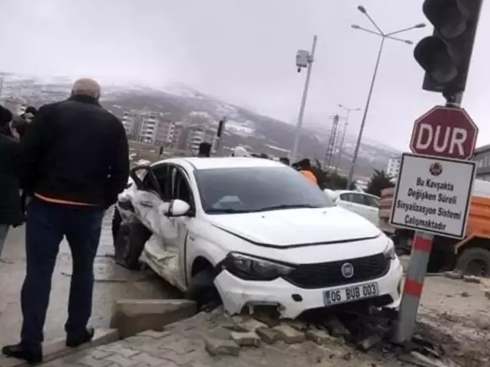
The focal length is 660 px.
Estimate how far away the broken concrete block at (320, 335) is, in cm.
514.5
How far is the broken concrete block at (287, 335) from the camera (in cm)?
505.1
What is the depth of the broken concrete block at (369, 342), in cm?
526.0
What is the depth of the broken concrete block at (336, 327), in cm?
541.0
